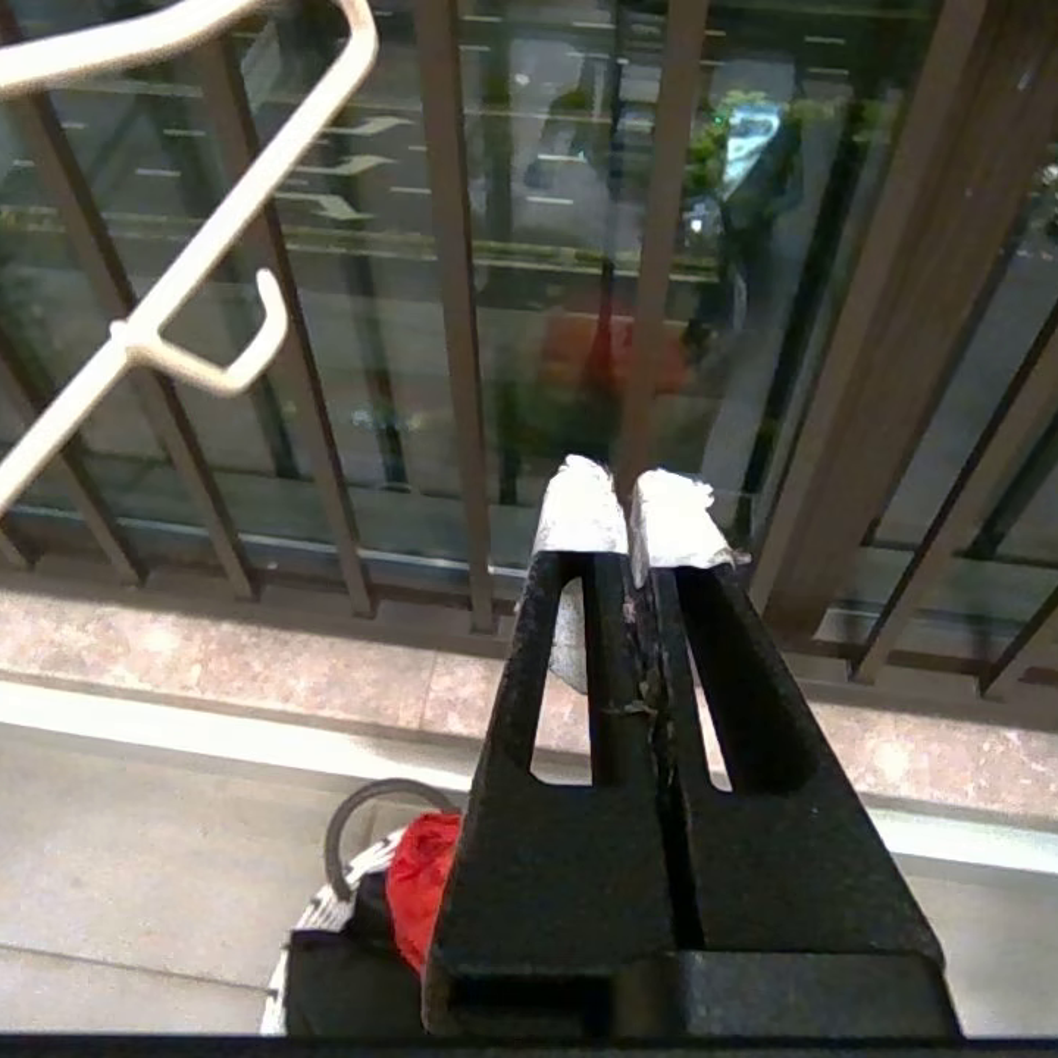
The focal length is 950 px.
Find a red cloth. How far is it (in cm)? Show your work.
Position in the image: (423, 857)
Opposite edges: (398, 948), (433, 813)
Span in the image = √((433 − 398)² + (948 − 813)²) = 139 px
Real span ≈ 12.5 cm
Distance = focal length × real span ÷ span in the image = 950 × 12.5 ÷ 139 = 85.4 cm
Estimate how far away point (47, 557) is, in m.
1.07
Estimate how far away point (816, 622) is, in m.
0.95
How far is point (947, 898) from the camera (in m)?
1.14
